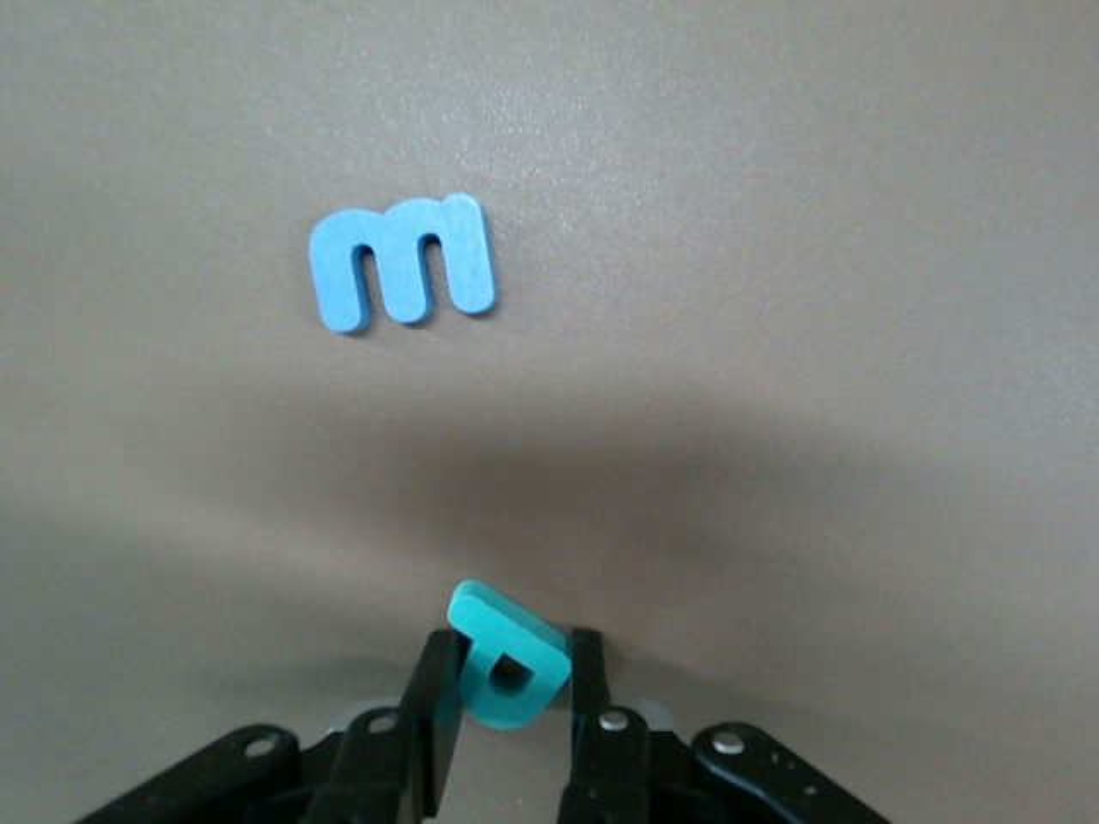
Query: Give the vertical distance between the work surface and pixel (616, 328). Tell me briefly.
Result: Measured up from the work surface, pixel (616, 328) is at 0mm.
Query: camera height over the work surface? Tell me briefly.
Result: The camera is 146mm above the work surface.
